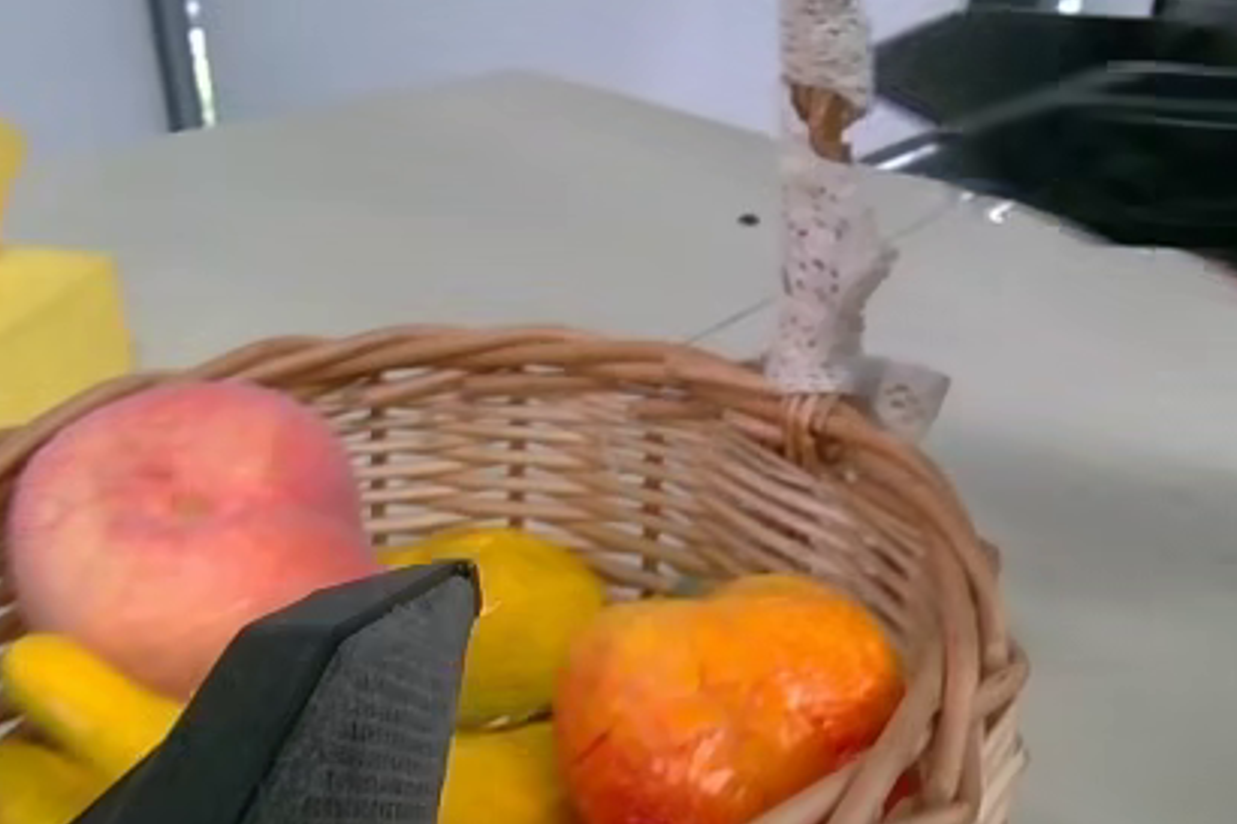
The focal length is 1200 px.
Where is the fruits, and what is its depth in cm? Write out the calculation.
Pixel: (710, 713)
Edge pixels: (565, 785), (858, 604)
Size in pixels = sqrt((858 - 565)**2 + (785 - 604)**2) = 344 px
Physical size ~ 5.5 cm
Distance = focal length * physical size / size in pixels = 1200 * 5.5 / 344 = 19.2 cm
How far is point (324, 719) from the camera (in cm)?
7.3
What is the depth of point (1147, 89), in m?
0.182
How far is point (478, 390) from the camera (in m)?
0.281
